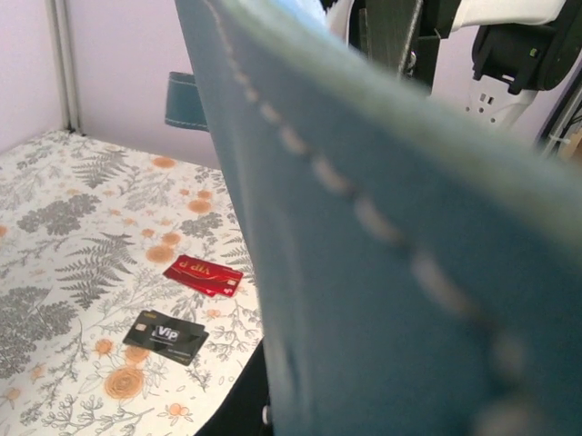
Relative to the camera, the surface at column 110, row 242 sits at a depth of 0.607m.
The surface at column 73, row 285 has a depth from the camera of 0.527m.
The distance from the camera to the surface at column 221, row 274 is 0.594m.
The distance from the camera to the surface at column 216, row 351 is 0.485m.
